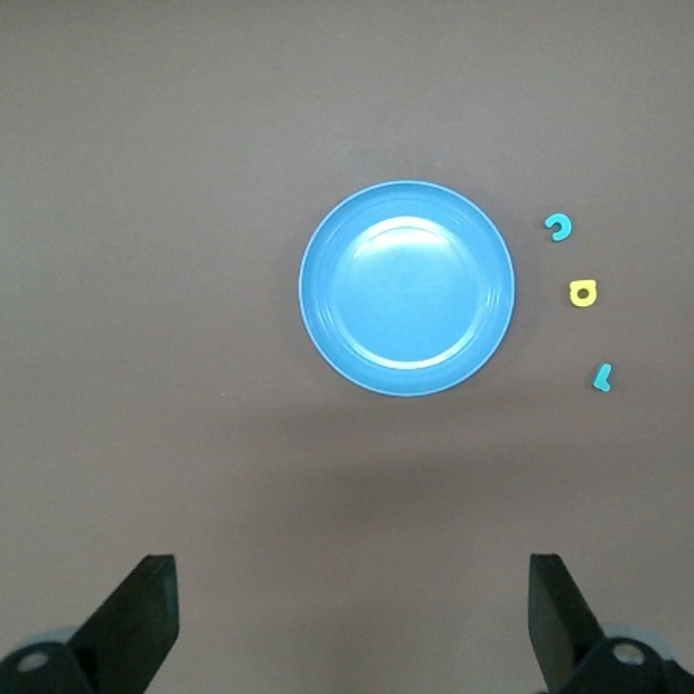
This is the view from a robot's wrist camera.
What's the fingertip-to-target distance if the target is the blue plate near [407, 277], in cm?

41.6cm

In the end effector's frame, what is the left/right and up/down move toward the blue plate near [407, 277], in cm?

right by 2.3cm, up by 8.7cm

